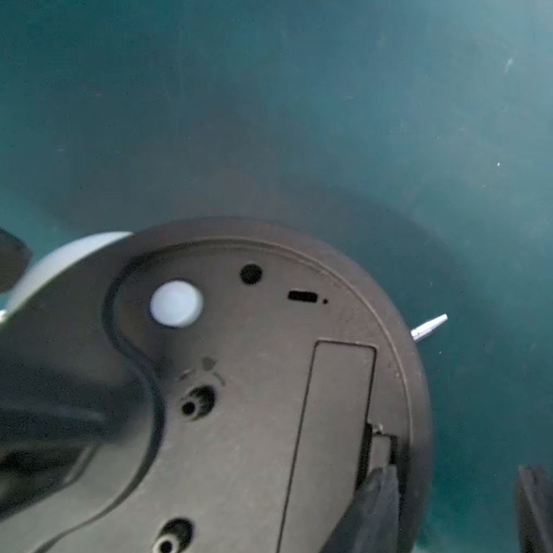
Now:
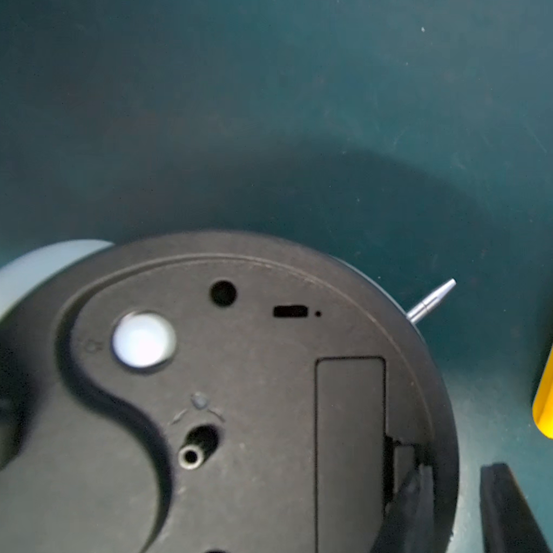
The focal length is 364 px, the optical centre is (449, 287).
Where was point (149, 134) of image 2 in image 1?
[273, 208]
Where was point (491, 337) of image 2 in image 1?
[536, 426]
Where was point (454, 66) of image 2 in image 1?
[520, 192]
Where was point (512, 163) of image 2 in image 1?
out of view
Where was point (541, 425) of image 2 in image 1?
out of view
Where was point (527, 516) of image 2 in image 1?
on the gripper
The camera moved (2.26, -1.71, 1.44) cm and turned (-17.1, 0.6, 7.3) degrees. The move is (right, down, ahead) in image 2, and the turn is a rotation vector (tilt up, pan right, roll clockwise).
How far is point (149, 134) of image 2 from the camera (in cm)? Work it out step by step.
Same point in image 1: (273, 208)
Lens distortion: small, but non-square pixels can throw off triangulation
Estimated depth ≈ 13.3 cm
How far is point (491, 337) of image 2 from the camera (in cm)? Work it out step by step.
Same point in image 1: (536, 426)
Lens distortion: small, but non-square pixels can throw off triangulation
Estimated depth ≈ 15.4 cm
